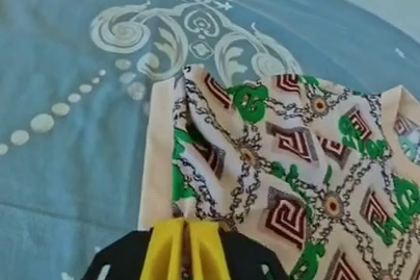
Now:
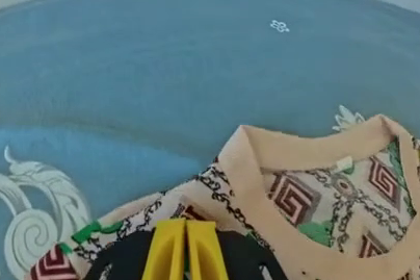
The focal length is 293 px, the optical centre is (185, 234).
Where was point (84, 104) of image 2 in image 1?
[298, 30]
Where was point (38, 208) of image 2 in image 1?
[273, 56]
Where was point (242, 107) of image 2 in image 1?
[377, 76]
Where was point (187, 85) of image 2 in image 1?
[351, 52]
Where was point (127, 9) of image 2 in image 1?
[317, 0]
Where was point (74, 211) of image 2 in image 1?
[294, 67]
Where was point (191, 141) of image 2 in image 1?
[353, 74]
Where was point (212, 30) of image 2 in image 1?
[364, 36]
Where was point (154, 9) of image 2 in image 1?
[332, 9]
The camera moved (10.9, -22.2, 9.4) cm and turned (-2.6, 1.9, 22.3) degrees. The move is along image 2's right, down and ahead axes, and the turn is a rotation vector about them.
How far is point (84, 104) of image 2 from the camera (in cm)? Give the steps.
Same point in image 1: (298, 30)
Lens distortion: too large to triangulate
Depth by eye ≈ 22.3 cm
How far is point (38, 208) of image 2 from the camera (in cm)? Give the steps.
Same point in image 1: (273, 56)
Lens distortion: too large to triangulate
Depth by eye ≈ 19.2 cm
